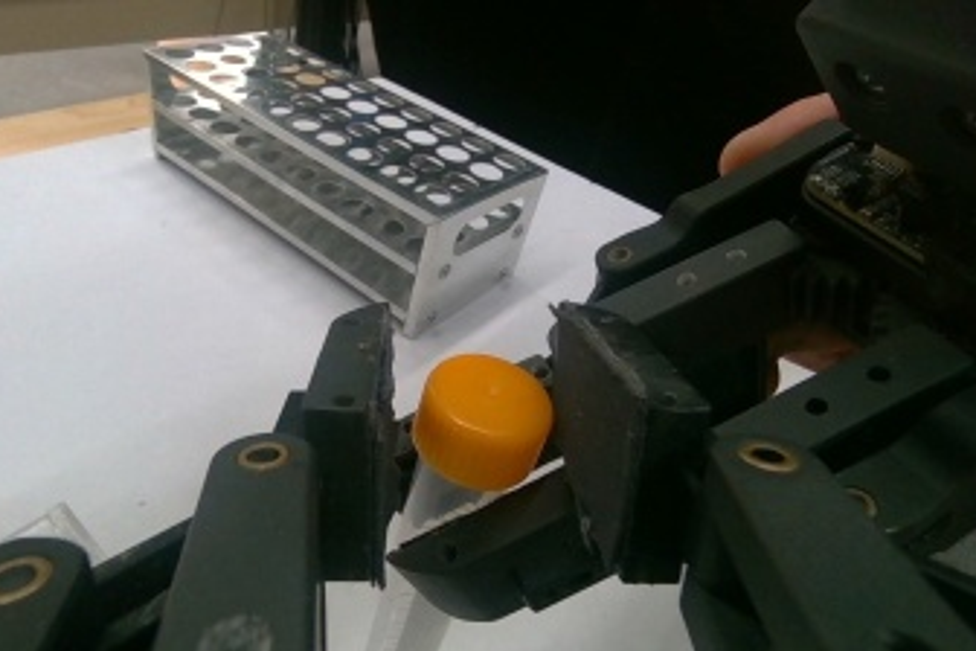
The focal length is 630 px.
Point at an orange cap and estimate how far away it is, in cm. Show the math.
Location: (483, 411)
Edge pixels: (423, 402), (544, 443)
Size in pixels = √((544 - 423)² + (443 - 402)²) = 128 px
True size ≈ 1.9 cm
Distance from the camera = focal length × true size / size in pixels = 630 × 1.9 / 128 = 9.4 cm
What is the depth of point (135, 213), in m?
0.386
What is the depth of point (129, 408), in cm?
27.5
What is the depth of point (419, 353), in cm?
33.1
